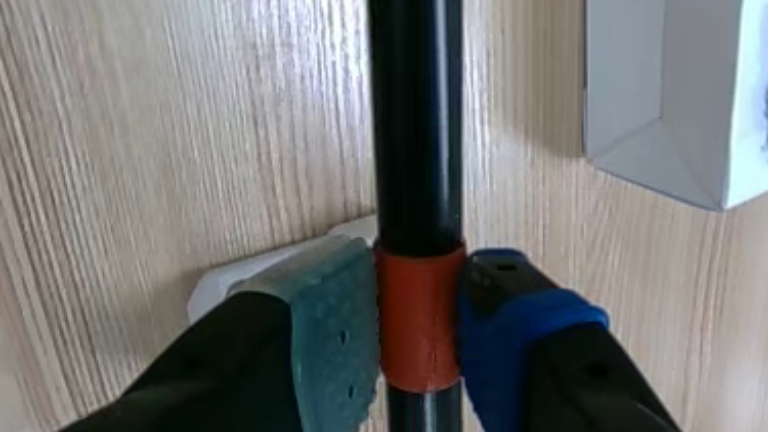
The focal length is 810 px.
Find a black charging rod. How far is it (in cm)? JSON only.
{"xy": [414, 11], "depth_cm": 10.1}
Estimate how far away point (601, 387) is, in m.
0.086
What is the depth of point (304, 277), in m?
0.103
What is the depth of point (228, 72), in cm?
25.3
